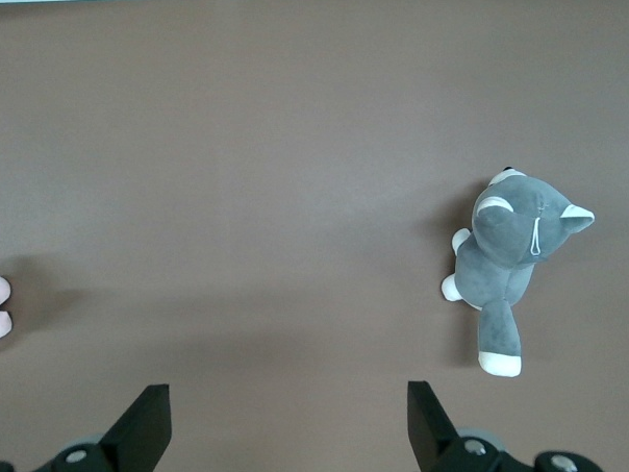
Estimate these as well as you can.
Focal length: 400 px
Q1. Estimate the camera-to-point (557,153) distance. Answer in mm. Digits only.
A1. 623

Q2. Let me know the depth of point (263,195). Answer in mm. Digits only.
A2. 621

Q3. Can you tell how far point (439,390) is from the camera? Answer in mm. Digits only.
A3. 628

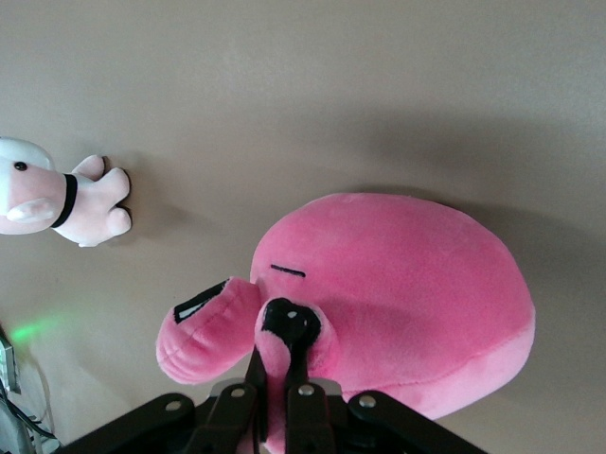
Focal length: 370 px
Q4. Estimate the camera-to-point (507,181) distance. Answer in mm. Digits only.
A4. 264

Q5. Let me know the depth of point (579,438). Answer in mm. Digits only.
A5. 280

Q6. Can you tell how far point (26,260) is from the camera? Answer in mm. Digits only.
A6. 761

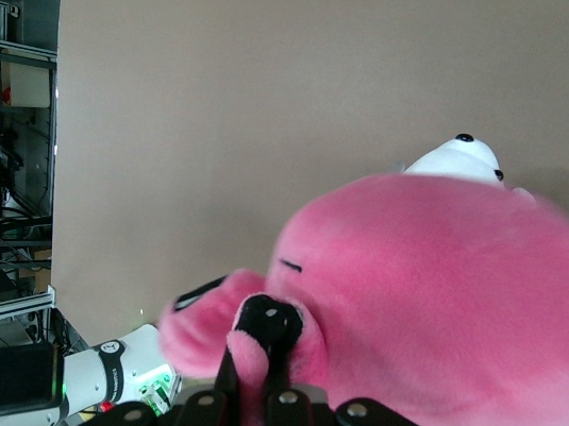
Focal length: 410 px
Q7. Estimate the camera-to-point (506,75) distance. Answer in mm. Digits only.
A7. 450

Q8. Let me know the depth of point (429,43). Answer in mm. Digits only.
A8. 503

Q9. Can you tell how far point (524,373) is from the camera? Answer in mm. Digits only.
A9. 170

